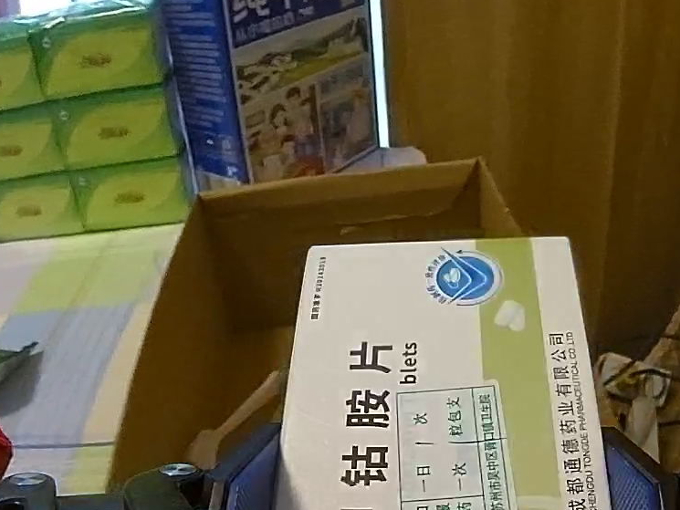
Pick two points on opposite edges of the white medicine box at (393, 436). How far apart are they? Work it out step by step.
True size ≈ 6.3 cm
Opposite edges: (281, 434), (602, 441)
Apparent size = √((602 - 281)² + (441 - 434)²) = 321 px
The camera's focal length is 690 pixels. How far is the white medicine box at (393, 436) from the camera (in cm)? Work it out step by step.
Distance = focal length · true size / apparent size = 690 · 6.3 / 321 = 13.5 cm
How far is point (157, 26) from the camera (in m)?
0.596
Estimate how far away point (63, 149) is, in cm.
64.4
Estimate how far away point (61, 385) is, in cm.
50.0
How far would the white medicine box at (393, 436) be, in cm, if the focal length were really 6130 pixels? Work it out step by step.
Distance = focal length · true size / apparent size = 6130 · 6.3 / 321 = 120.3 cm
